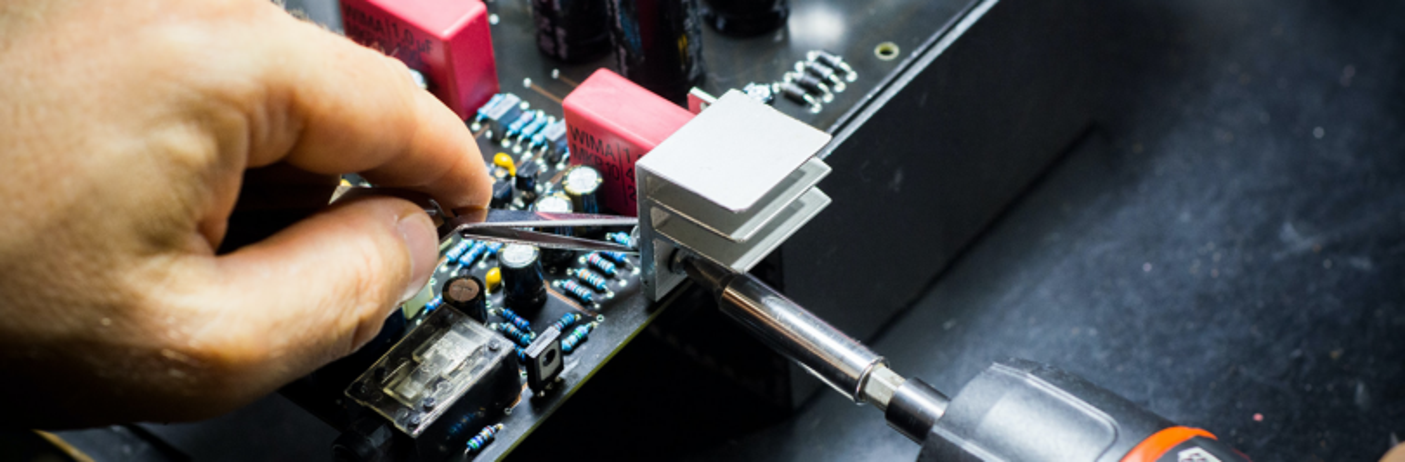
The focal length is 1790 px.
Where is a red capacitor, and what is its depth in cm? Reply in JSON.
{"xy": [616, 132], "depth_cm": 27.9}
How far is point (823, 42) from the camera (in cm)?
32.5
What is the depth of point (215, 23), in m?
0.202
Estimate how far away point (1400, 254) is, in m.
0.374
